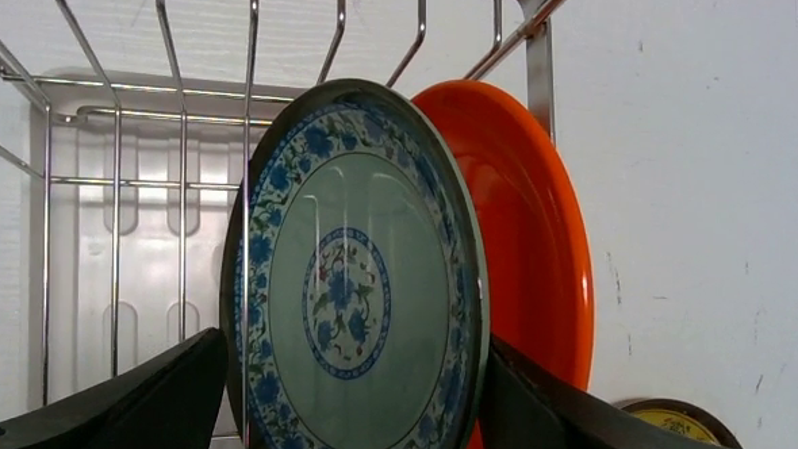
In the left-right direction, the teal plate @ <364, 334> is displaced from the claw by 0.2 inches right.
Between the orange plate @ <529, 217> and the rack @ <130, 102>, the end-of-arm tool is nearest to the orange plate.
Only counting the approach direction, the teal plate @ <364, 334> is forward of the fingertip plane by 0.7 inches.
